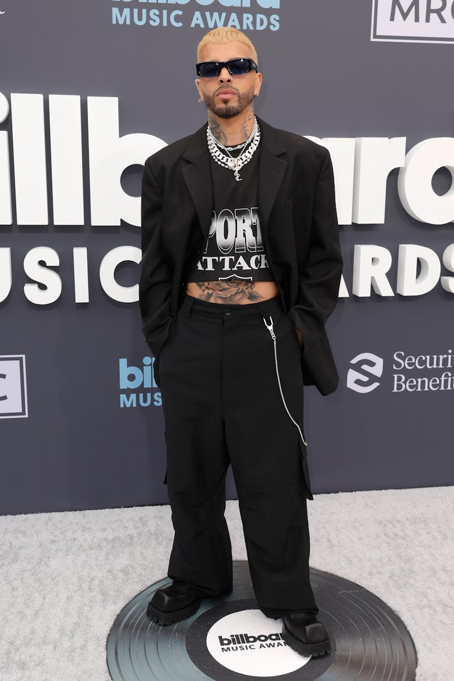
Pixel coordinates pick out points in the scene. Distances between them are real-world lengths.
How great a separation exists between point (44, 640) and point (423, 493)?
1.92 m

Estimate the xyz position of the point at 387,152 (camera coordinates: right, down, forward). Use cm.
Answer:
(72, -84, 284)

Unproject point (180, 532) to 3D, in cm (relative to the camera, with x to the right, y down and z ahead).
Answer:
(-16, 65, 215)

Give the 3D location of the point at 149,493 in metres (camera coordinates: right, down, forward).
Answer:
(-0.37, 0.73, 3.05)

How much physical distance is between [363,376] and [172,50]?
1715mm

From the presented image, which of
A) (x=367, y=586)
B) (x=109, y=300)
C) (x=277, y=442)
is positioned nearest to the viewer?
(x=277, y=442)

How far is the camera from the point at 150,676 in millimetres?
1951

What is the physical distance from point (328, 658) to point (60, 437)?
1546 millimetres

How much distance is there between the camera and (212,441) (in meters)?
2.05

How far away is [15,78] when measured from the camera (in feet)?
8.63

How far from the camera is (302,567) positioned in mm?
2039

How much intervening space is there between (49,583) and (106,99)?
195cm

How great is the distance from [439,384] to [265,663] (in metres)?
1.69

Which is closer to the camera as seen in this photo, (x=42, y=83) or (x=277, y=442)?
(x=277, y=442)

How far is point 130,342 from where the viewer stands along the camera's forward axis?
291 centimetres

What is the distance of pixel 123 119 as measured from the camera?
2729 millimetres

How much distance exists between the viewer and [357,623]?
2.19m

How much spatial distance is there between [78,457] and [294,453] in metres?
1.34

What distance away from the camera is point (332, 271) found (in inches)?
78.5

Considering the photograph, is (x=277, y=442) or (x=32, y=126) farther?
(x=32, y=126)

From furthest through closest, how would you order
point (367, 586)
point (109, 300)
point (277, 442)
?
point (109, 300), point (367, 586), point (277, 442)

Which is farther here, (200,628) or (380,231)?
(380,231)

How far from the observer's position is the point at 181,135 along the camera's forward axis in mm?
2775
